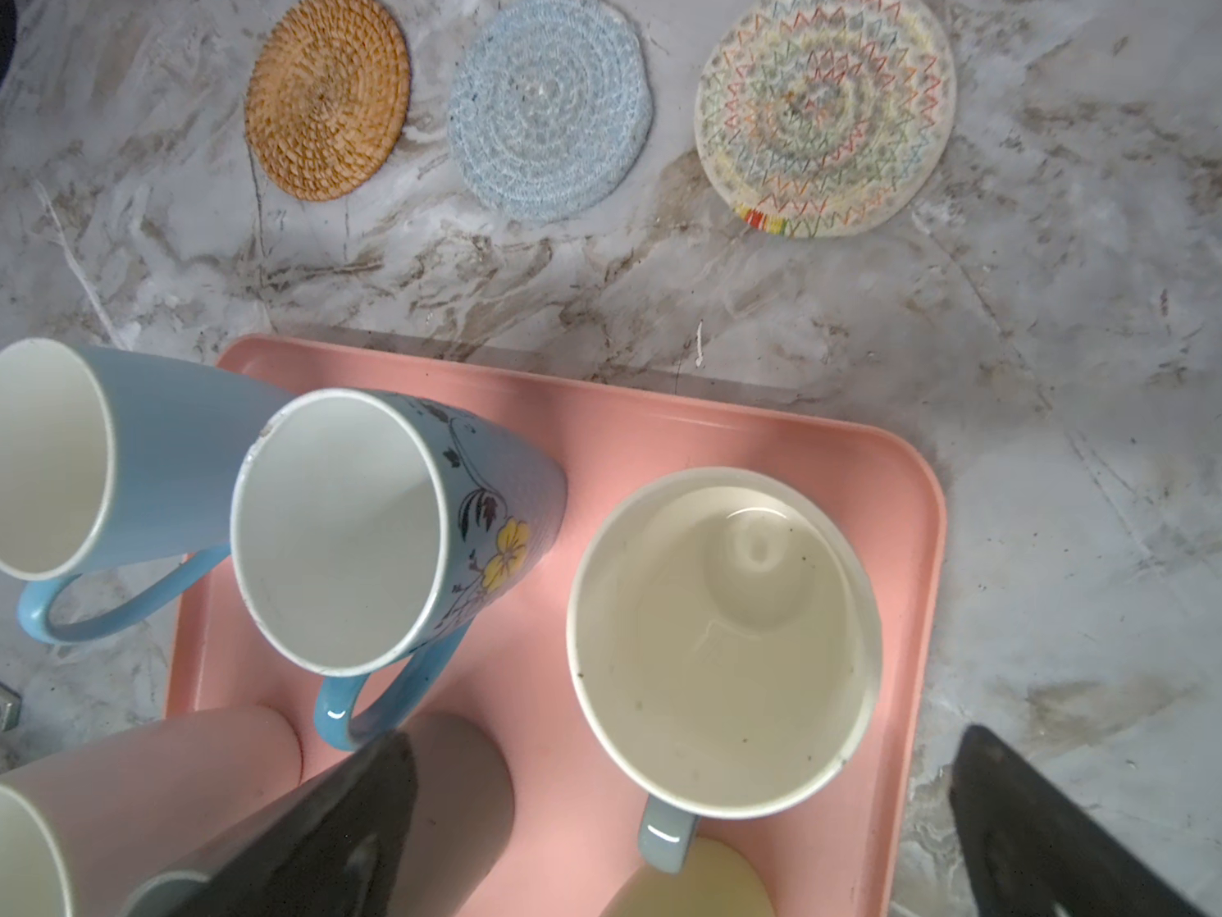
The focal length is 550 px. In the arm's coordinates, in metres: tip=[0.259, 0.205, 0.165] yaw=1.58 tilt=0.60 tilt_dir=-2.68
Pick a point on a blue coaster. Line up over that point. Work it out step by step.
Blue coaster: at (550, 100)
Spot straight below the gripper: (776, 590)
Gap right in the picture ≈ -0.103 m
Gap up in the picture ≈ 0.214 m
Picture right, in the arm's axes = (cos(yaw), sin(yaw)) = (cos(1.58), sin(1.58)) = (-0.009, 1.000)
Picture up, in the arm's axes = (-sin(yaw), cos(yaw)) = (-1.000, -0.009)
Move = gap right · picture right + gap up · picture up = -0.103 · (-0.009, 1.000) + 0.214 · (-1.000, -0.009) = (-0.213, -0.105) m
Target = tip + move = (0.259, 0.205) + (-0.213, -0.105) = (0.046, 0.100) m
Length of the move = √((-0.213)² + (-0.105)²) = 0.237 m
Already lined up (within 0.02 m)? 0.237 ≥ 0.02, so no
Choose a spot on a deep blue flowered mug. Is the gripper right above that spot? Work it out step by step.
Deep blue flowered mug: at (408, 490)
Spot straight below the gripper: (776, 590)
Gap right in the picture ≈ -0.148 m
Gap up in the picture ≈ 0.040 m
Picture right, in the arm's axes = (cos(yaw), sin(yaw)) = (cos(1.58), sin(1.58)) = (-0.009, 1.000)
Picture up, in the arm's axes = (-sin(yaw), cos(yaw)) = (-1.000, -0.009)
Move = gap right · picture right + gap up · picture up = -0.148 · (-0.009, 1.000) + 0.040 · (-1.000, -0.009) = (-0.039, -0.148) m
Target = tip + move = (0.259, 0.205) + (-0.039, -0.148) = (0.220, 0.057) m
Length of the move = √((-0.039)² + (-0.148)²) = 0.153 m
Lined up (within 0.02 m)? 0.153 ≥ 0.02, so no
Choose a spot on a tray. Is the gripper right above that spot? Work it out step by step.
Tray: at (622, 435)
Spot straight below the gripper: (776, 590)
Gap right in the picture ≈ -0.069 m
Gap up in the picture ≈ 0.064 m
Picture right, in the arm's axes = (cos(yaw), sin(yaw)) = (cos(1.58), sin(1.58)) = (-0.009, 1.000)
Picture up, in the arm's axes = (-sin(yaw), cos(yaw)) = (-1.000, -0.009)
Move = gap right · picture right + gap up · picture up = -0.069 · (-0.009, 1.000) + 0.064 · (-1.000, -0.009) = (-0.063, -0.070) m
Target = tip + move = (0.259, 0.205) + (-0.063, -0.070) = (0.196, 0.135) m
Length of the move = √((-0.063)² + (-0.070)²) = 0.094 m
Lined up (within 0.02 m)? 0.094 ≥ 0.02, so no
